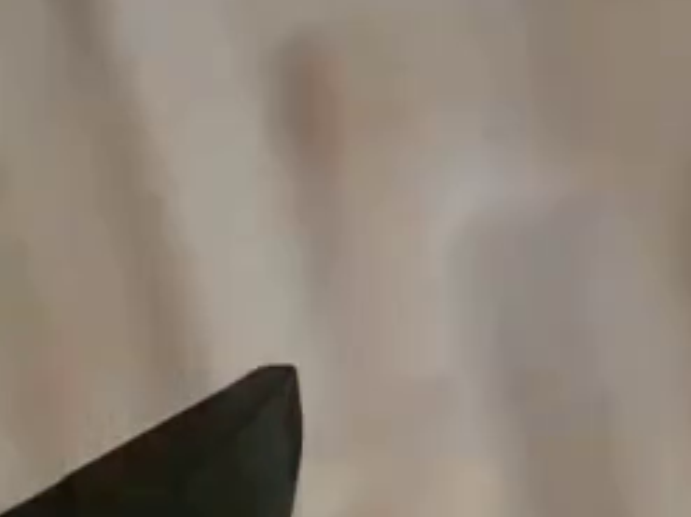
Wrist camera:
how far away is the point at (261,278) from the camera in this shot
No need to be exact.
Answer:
roughly 30 cm
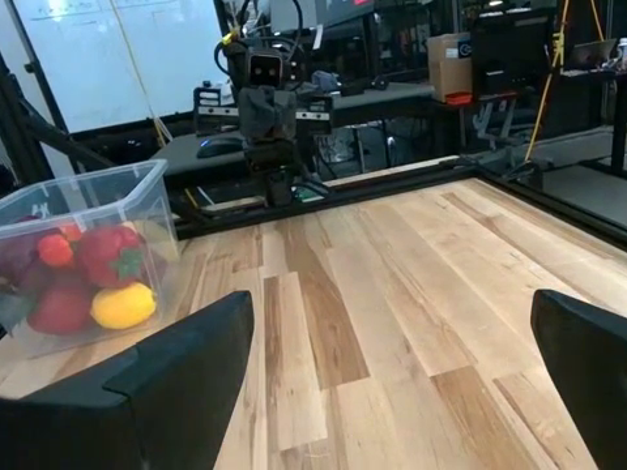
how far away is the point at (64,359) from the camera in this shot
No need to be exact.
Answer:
roughly 48 cm
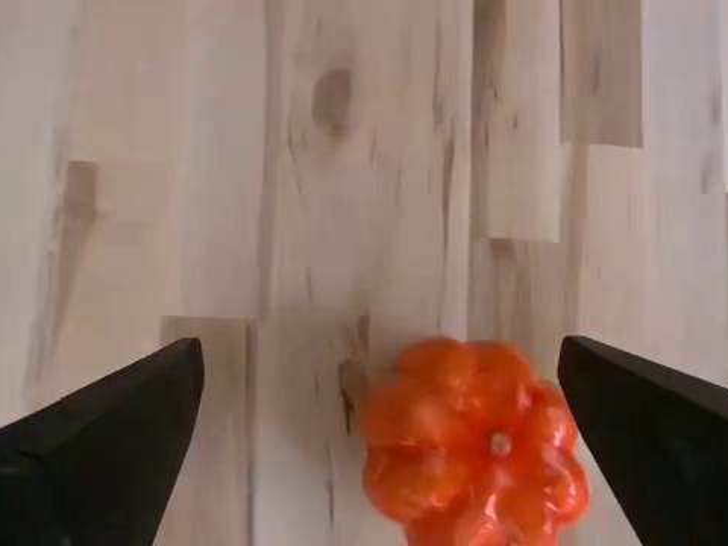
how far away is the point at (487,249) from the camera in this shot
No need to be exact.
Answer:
roughly 23 cm
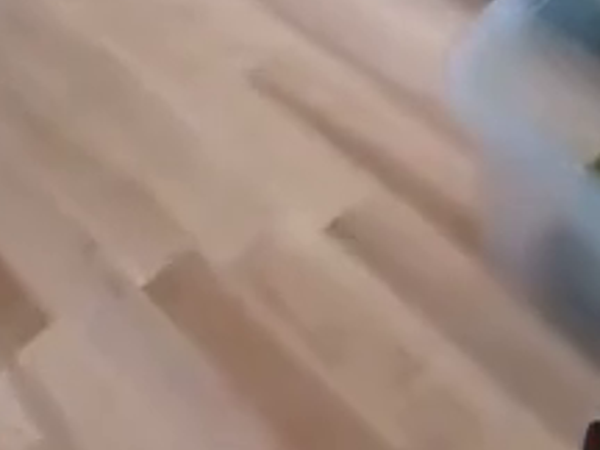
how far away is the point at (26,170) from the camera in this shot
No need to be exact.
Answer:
roughly 53 cm
